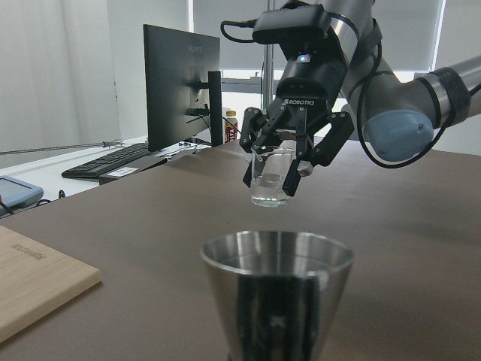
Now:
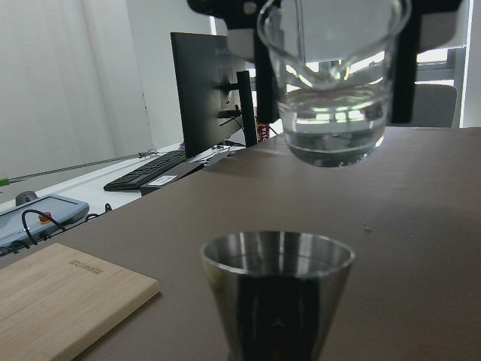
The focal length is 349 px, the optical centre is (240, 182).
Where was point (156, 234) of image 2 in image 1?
[107, 224]
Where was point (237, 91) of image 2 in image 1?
[207, 90]
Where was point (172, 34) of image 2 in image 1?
[145, 26]
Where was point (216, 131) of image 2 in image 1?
[182, 128]
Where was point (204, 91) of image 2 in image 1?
[174, 87]
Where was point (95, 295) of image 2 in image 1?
[34, 280]
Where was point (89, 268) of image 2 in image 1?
[31, 253]
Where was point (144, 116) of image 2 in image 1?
[114, 105]
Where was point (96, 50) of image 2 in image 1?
[69, 32]
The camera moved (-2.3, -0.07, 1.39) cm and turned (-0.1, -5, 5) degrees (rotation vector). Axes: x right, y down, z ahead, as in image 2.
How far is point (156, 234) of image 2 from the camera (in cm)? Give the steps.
Same point in image 1: (107, 224)
Lens distortion: small
Corrected for the turn = (107, 224) rotated by (0.1, 5, -5) degrees = (145, 232)
Parallax in x = 145 − 156 = -11 px
Pixels from centre = 145 − 240 = -95 px
Depth = (focal length × move right − pixels from centre × move ahead) ÷ parallax = (349 × (-2.3) − (-95) × 1.39) ÷ (-11) = (-802.7 − (-132.05)) ÷ (-11) = -670.65 ÷ (-11) = 61.0 cm
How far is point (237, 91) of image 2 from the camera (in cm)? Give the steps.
Same point in image 1: (207, 90)
Lens distortion: small
Corrected for the turn = (207, 90) rotated by (0.1, 5, -5) degrees = (230, 92)
Parallax in x = 230 − 237 = -7 px, too small to triangulate
Estimated depth ≈ 122.1 cm
